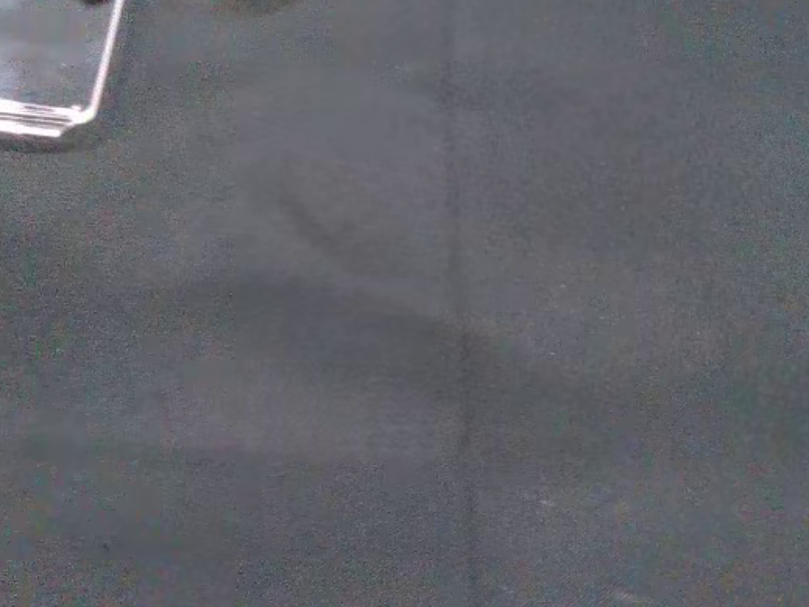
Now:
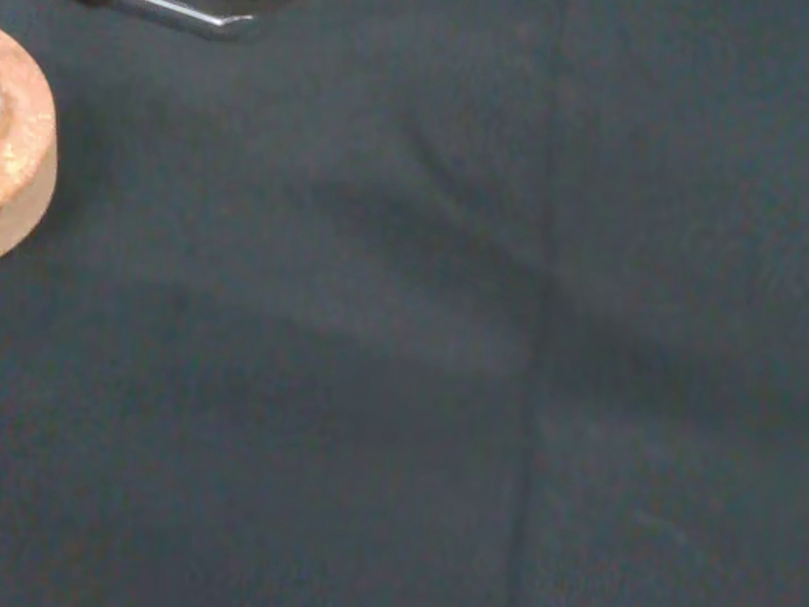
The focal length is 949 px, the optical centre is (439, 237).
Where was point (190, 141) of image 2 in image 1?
[32, 267]
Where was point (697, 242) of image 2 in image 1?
[636, 259]
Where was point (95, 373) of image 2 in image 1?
out of view
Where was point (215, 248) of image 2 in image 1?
[70, 384]
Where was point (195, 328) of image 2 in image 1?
[52, 482]
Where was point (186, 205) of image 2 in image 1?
[31, 341]
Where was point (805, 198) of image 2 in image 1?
[753, 185]
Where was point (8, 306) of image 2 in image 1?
out of view
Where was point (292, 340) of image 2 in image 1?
[170, 472]
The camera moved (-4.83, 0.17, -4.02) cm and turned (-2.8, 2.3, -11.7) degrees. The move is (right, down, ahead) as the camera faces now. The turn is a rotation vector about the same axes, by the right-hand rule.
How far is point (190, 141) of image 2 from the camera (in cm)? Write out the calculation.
Same point in image 1: (32, 267)
Lens distortion: small
With the camera's turn undone = (32, 267) rotated by (2.8, -2.3, 11.7) degrees = (-7, 132)
Parallax in x = -7 - 190 = -197 px
Pixels from centre = -7 - 439 = -446 px
Depth = (focal length * move right - pixels from centre * move ahead) / parallax = (949 * (-4.83) - (-446) * (-4.02)) / (-197) = (-4583.67 - 1792.92) / (-197) = -6376.59 / (-197) = 32.4 cm
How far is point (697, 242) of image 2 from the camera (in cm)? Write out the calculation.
Same point in image 1: (636, 259)
Lens distortion: small
With the camera's turn undone = (636, 259) rotated by (2.8, -2.3, 11.7) degrees = (593, 248)
Parallax in x = 593 - 697 = -104 px
Pixels from centre = 593 - 439 = 154 px
Depth = (focal length * move right - pixels from centre * move ahead) / parallax = (949 * (-4.83) - 154 * (-4.02)) / (-104) = (-4583.67 - (-619.08)) / (-104) = -3964.59 / (-104) = 38.1 cm
